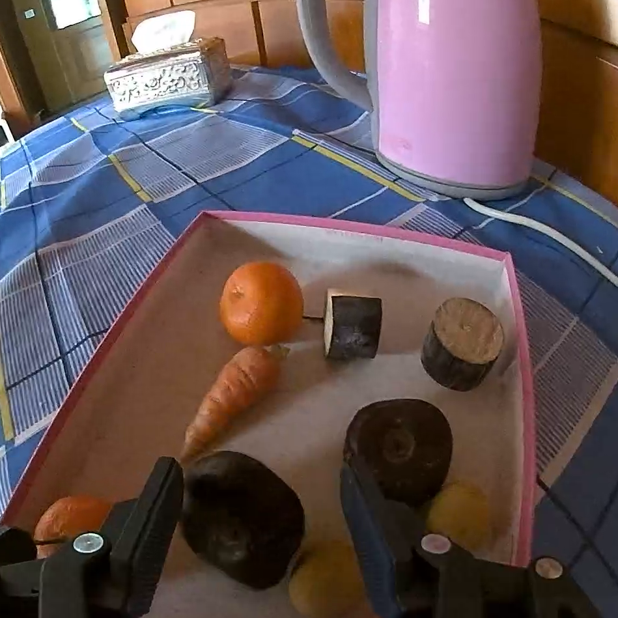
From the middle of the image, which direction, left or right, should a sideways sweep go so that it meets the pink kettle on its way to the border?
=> Right
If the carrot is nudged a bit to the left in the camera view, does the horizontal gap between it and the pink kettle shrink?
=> No
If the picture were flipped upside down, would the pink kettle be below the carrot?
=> Yes
